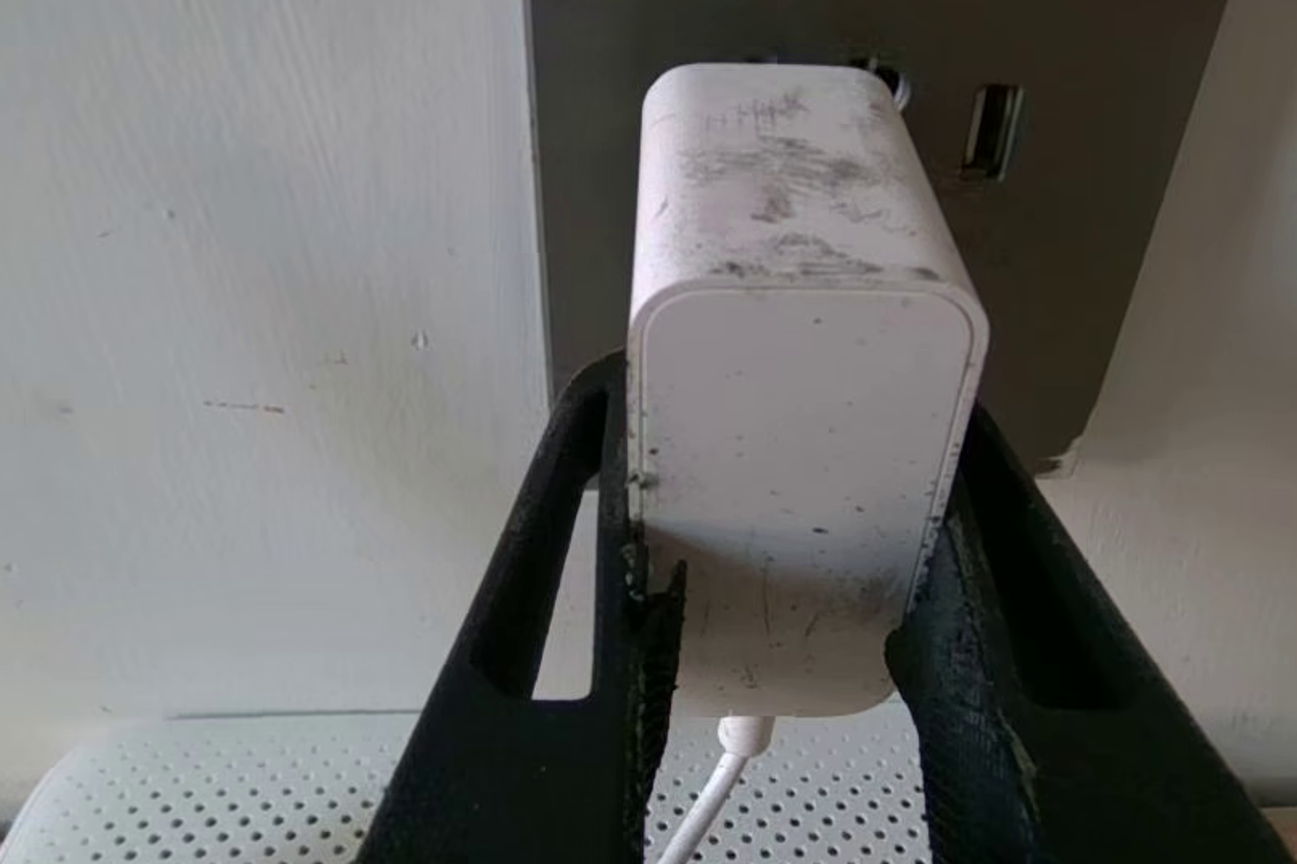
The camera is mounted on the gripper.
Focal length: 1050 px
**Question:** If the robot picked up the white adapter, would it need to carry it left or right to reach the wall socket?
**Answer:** right

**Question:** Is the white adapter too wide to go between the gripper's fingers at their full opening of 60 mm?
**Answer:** no

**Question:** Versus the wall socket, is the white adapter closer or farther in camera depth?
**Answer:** closer

